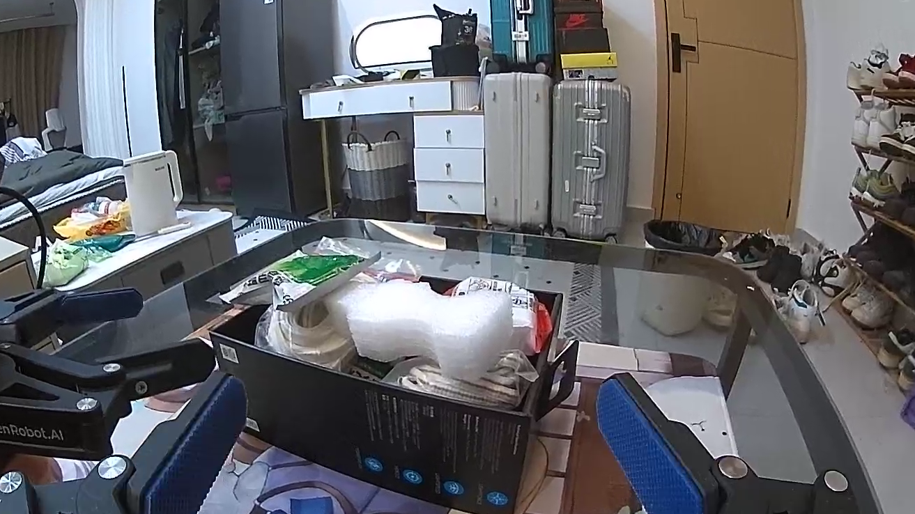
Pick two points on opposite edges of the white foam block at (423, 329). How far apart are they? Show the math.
Real span ≈ 7.4 cm
Opposite edges: (345, 320), (510, 339)
Span in pixels = √((510 − 345)² + (339 − 320)²) = 166 px
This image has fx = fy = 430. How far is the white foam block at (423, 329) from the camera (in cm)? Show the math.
Depth = focal length × real span / span in pixels = 430 × 7.4 / 166 = 19.2 cm
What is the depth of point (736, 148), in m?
1.792
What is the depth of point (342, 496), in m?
0.199
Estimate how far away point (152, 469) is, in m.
0.061
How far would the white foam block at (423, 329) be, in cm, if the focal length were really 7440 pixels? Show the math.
Depth = focal length × real span / span in pixels = 7440 × 7.4 / 166 = 331.7 cm
